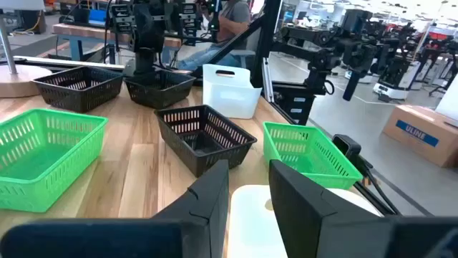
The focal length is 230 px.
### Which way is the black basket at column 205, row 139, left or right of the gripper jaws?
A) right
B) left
B

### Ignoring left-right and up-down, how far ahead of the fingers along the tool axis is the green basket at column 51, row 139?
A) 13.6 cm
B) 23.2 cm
B

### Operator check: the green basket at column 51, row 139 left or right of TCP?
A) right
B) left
B

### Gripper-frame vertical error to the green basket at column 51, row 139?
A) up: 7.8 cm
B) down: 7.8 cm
B

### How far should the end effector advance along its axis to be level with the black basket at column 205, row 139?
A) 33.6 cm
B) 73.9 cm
A

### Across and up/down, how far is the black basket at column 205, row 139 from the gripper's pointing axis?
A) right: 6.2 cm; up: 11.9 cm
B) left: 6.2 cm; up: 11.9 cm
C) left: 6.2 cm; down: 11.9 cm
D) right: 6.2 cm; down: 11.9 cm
C

